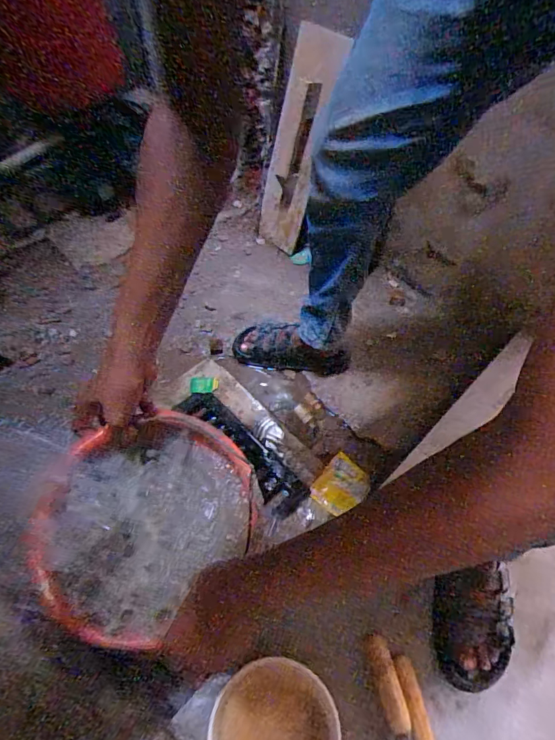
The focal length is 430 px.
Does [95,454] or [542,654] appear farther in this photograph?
[542,654]

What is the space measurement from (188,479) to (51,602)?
0.592 ft

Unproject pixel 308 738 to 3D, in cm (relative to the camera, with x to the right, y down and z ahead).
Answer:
(4.1, 49.4, 57.6)

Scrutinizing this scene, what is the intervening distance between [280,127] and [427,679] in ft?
3.814

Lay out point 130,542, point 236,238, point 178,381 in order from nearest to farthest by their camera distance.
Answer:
point 130,542, point 178,381, point 236,238

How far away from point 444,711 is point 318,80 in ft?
3.907

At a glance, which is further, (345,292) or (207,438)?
(345,292)

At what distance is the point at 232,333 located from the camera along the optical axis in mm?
1092

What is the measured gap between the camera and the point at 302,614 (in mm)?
615

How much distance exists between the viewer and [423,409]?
97.0cm

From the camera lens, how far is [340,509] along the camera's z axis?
2.883 ft

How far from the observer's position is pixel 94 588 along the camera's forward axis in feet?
1.445

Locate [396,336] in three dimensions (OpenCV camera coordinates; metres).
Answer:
(0.295, -0.083, 1.066)

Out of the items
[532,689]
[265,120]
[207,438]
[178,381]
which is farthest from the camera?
[265,120]

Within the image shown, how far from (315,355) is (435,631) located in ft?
1.978

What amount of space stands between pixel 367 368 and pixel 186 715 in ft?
2.458

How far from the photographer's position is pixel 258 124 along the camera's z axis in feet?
3.629

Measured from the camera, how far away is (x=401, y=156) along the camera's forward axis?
1.935ft

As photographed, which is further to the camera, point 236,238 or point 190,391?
point 236,238

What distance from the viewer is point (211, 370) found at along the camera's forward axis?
3.367ft

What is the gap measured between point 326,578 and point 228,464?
0.263m

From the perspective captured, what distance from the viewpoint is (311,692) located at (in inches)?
23.50

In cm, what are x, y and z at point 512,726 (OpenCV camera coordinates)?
(34.3, 51.9, 62.5)
